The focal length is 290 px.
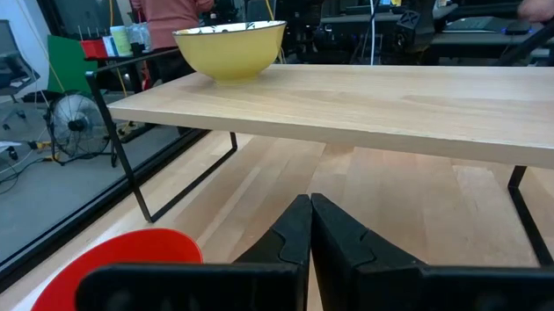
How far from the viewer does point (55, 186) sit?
222.0 cm

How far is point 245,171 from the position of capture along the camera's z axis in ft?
1.458

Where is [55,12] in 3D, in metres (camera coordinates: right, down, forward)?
(-2.720, -1.757, 3.499)

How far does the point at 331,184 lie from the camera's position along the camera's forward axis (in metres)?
0.398

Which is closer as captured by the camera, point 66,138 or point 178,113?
point 178,113

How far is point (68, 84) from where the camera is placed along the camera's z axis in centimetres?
312.7

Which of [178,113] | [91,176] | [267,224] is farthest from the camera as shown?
[91,176]

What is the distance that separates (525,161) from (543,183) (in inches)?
11.57

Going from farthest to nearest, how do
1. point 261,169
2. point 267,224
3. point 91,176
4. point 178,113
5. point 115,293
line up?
point 91,176
point 261,169
point 267,224
point 178,113
point 115,293

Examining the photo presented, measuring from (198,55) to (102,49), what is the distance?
277.4 cm

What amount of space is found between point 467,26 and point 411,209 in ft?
3.789

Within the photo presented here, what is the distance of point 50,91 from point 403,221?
14.901 ft

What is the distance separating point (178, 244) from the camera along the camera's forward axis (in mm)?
253

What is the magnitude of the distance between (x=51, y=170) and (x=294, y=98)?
2.991 m

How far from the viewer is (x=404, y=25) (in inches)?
24.43

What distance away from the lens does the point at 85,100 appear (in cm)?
252.3

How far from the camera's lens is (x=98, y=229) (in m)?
0.347

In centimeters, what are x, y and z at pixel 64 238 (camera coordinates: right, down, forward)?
(-25.1, 9.8, 33.3)

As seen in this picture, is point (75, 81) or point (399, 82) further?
point (75, 81)

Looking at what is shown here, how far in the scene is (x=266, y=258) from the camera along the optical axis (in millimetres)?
60

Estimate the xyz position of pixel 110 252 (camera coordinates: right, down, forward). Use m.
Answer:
(-0.148, 0.086, 0.250)

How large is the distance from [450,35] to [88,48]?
2.791 m

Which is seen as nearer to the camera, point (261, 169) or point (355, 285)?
point (355, 285)
